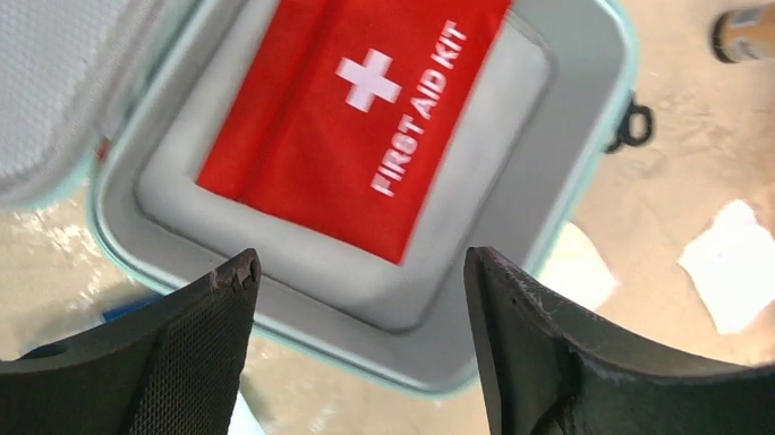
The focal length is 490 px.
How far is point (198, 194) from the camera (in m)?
0.283
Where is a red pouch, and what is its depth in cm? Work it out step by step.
Position in the image: (338, 130)
Edges: (264, 39), (454, 125)
Apparent span = √((454 − 264)² + (125 − 39)²) = 209 px
Physical span ≈ 12.6 cm
Depth = focal length × physical span ÷ apparent span = 490 × 12.6 ÷ 209 = 29.5 cm
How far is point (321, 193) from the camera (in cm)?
29.0
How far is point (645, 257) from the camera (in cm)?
41.9
